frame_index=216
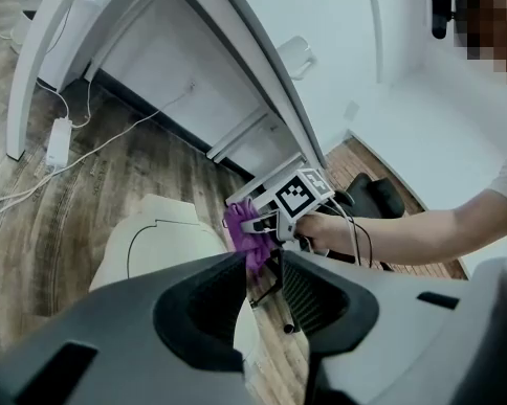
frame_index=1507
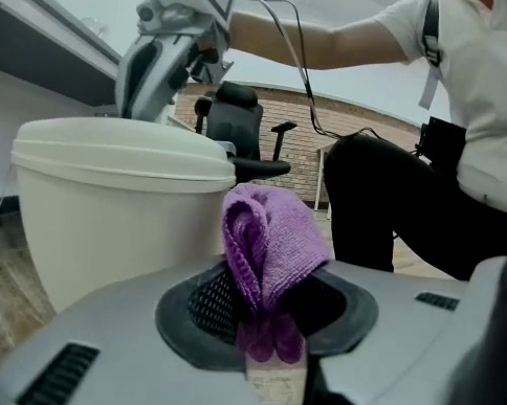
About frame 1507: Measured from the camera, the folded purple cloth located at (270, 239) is 88 millimetres away.
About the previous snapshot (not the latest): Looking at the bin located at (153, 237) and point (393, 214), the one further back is point (393, 214).
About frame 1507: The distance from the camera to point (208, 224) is 129 millimetres.
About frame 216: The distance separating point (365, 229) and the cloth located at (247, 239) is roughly 227 millimetres.
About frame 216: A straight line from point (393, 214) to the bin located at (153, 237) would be 1316 millimetres long.
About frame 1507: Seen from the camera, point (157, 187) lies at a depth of 89 millimetres.
